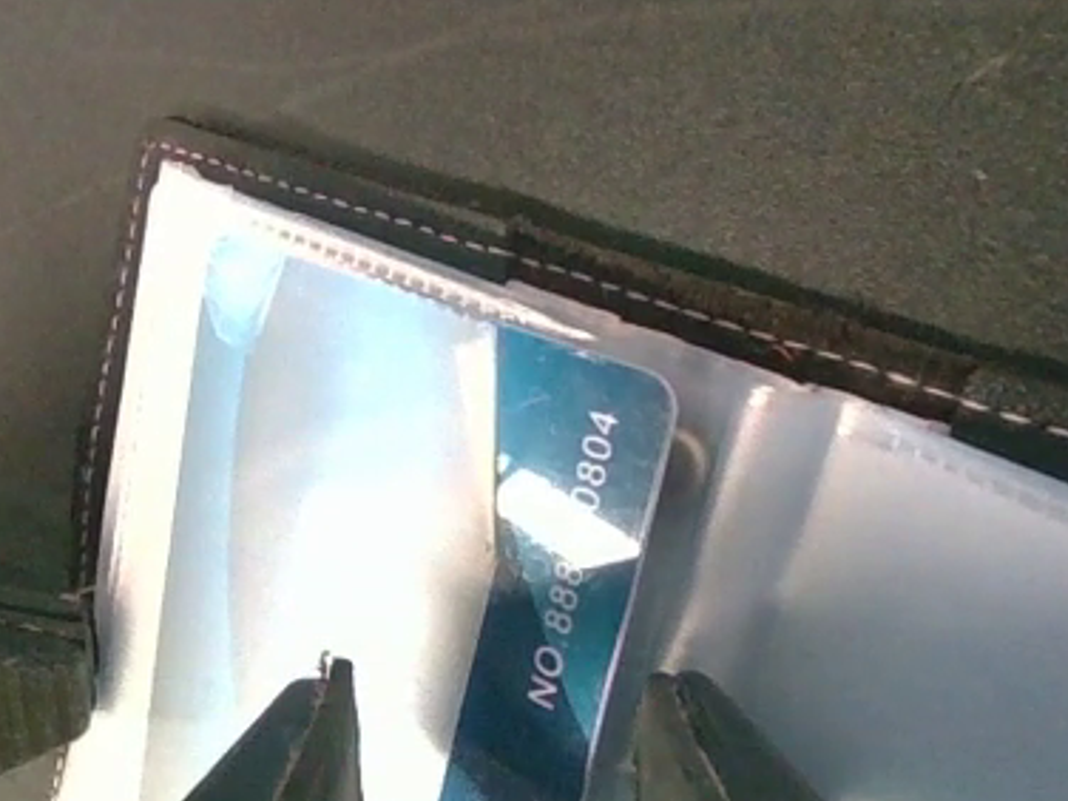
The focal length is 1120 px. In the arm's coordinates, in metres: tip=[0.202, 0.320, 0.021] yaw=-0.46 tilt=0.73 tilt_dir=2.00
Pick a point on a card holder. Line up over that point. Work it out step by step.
Card holder: at (998, 586)
Where the gripper would land: (516, 724)
Gap right in the image ≈ 0.037 m
Gap up in the image ≈ 0.015 m
Image right, in the arm's axes = (cos(yaw), sin(yaw)) = (cos(-0.46), sin(-0.46)) = (0.896, -0.444)
Image up, in the arm's axes = (-sin(yaw), cos(yaw)) = (0.444, 0.896)
Move = gap right × image right + gap up × image up = 0.037 × (0.896, -0.444) + 0.015 × (0.444, 0.896) = (0.040, -0.003) m
Target = tip + move = (0.202, 0.320) + (0.040, -0.003) = (0.242, 0.317) m
Length of the move = √(0.040² + (-0.003)²) = 0.040 m
Already lined up (within 0.02 m)? 0.040 ≥ 0.02, so no
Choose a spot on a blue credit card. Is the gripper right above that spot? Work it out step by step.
Blue credit card: at (580, 416)
Where the gripper would land: (516, 724)
Gap right in the image ≈ 0.005 m
Gap up in the image ≈ 0.027 m
Image right, in the arm's axes = (cos(yaw), sin(yaw)) = (cos(-0.46), sin(-0.46)) = (0.896, -0.444)
Image up, in the arm's axes = (-sin(yaw), cos(yaw)) = (0.444, 0.896)
Move = gap right × image right + gap up × image up = 0.005 × (0.896, -0.444) + 0.027 × (0.444, 0.896) = (0.016, 0.022) m
Target = tip + move = (0.202, 0.320) + (0.016, 0.022) = (0.218, 0.342) m
Length of the move = √(0.016² + 0.022²) = 0.027 m
Lined up (within 0.02 m)? 0.027 ≥ 0.02, so no
